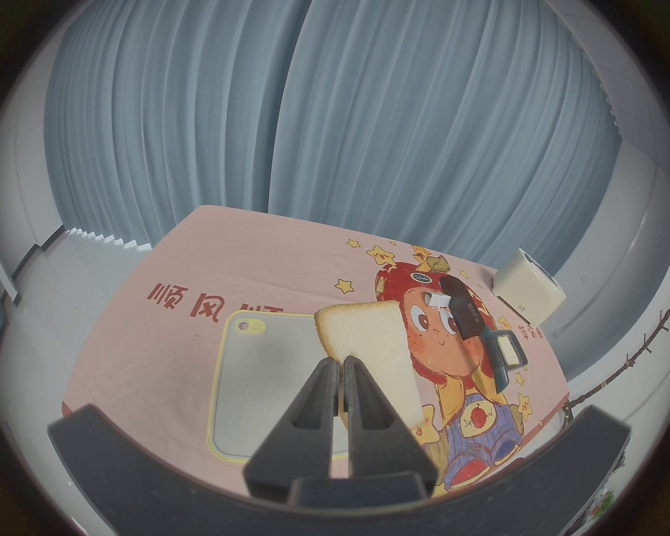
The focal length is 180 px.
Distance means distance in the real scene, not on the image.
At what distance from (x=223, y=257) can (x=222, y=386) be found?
0.798 ft

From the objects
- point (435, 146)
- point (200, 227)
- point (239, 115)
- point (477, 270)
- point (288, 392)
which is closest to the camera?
point (288, 392)

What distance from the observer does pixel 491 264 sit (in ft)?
4.228

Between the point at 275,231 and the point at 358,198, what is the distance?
66.5cm

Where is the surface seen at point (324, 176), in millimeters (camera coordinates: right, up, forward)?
(-55, 477, 890)

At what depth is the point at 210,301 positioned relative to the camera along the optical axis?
0.255m

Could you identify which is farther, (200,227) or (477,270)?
(477,270)

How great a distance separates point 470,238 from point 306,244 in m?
1.285

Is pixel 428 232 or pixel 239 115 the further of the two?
pixel 428 232

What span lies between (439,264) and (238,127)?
1.047 m

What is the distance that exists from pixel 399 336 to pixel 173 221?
1.543 meters

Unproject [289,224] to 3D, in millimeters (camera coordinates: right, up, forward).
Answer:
(-122, 118, 477)

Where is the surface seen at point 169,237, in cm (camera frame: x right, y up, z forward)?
(-38.1, 7.0, 32.6)

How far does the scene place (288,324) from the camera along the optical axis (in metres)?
0.263

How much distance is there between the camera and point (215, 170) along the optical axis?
0.811 m

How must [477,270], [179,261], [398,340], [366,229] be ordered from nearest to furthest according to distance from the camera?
[398,340] < [179,261] < [477,270] < [366,229]

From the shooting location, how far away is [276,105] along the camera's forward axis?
2.066 feet

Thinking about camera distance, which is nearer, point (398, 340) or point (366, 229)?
point (398, 340)

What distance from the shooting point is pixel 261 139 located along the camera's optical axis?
71.9 centimetres

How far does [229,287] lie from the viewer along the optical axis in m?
0.285

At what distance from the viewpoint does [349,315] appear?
92mm

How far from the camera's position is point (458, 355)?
0.948 ft

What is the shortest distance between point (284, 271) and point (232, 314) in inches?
5.16
